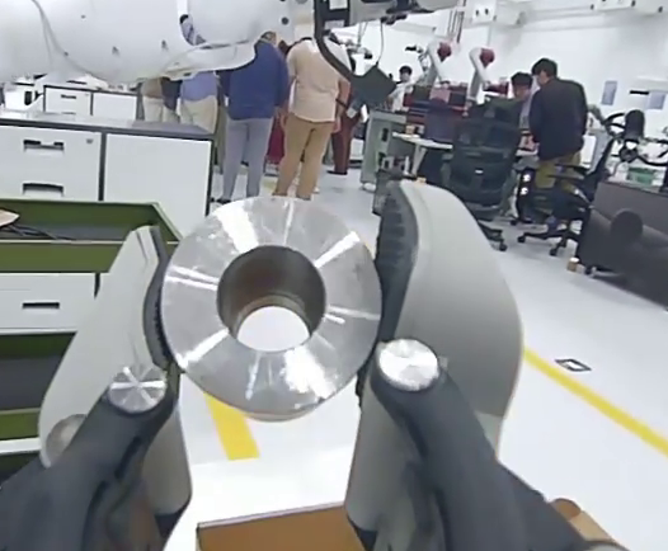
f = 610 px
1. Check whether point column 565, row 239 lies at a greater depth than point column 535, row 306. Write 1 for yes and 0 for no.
1
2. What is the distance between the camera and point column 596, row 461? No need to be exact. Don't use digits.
one hundred ninety-eight centimetres
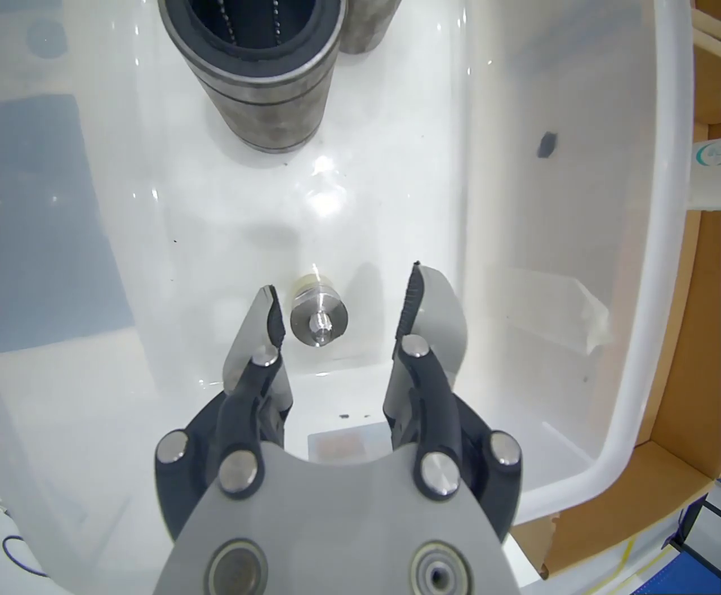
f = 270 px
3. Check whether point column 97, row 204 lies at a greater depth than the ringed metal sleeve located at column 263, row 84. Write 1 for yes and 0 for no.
1
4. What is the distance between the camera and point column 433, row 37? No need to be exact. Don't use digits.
fourteen centimetres
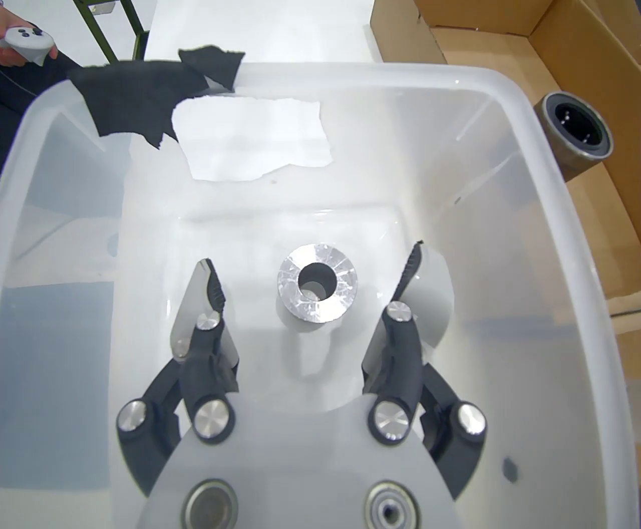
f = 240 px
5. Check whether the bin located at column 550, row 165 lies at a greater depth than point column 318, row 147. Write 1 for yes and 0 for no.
0
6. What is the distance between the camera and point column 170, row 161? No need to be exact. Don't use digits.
thirteen centimetres
